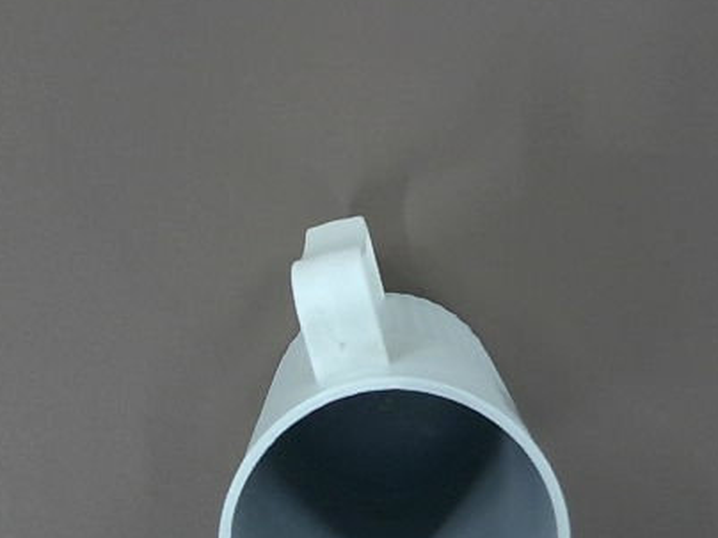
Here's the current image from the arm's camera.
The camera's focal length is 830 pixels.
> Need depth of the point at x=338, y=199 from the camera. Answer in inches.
The point at x=338, y=199 is at a depth of 10.8 inches.
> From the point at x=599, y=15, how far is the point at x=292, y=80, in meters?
The distance separating the point at x=599, y=15 and the point at x=292, y=80 is roughly 0.102 meters.
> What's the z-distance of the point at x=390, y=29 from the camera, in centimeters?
The estimated depth of the point at x=390, y=29 from the camera is 26.2 centimeters.
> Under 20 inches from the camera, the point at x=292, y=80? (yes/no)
yes
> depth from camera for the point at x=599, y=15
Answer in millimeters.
From where the picture was taken, the point at x=599, y=15 is about 261 millimeters away.
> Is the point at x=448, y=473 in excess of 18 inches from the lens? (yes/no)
no
